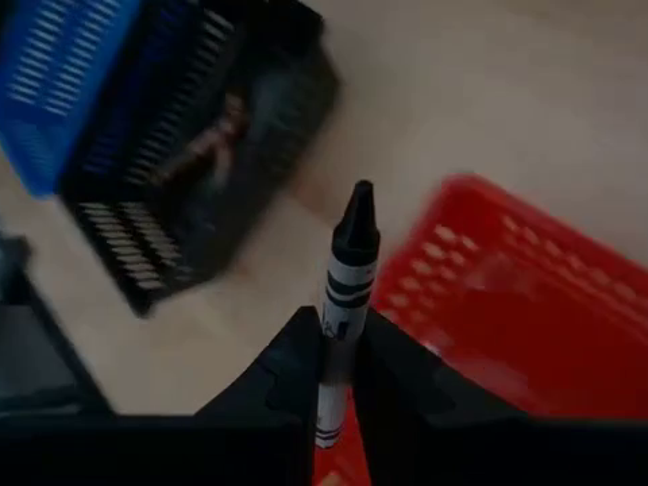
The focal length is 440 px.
When you look at this photo, can you tell me which of the two, the spot at (x=444, y=242) or the spot at (x=103, y=130), is positioned farther away from the camera that took it?
a. the spot at (x=444, y=242)
b. the spot at (x=103, y=130)
=> b
When you look at this photo, can you tell me which of the two, the spot at (x=573, y=123) or the spot at (x=3, y=340), is positioned farther away from the camera that took it?
a. the spot at (x=573, y=123)
b. the spot at (x=3, y=340)
=> b
When you look at this photo, can you tell me which of the two, the spot at (x=196, y=245) or the spot at (x=312, y=42), is positioned farther away from the camera that took it?
a. the spot at (x=312, y=42)
b. the spot at (x=196, y=245)
=> b
Estimate how far from the lens the spot at (x=382, y=292) is.
a. 3.7 centimeters
b. 14.6 centimeters
c. 7.4 centimeters
=> b
Kindly provide the distance between the spot at (x=312, y=42) and the spot at (x=103, y=130).
a. 29.1 centimeters
b. 13.9 centimeters
c. 20.1 centimeters
=> b
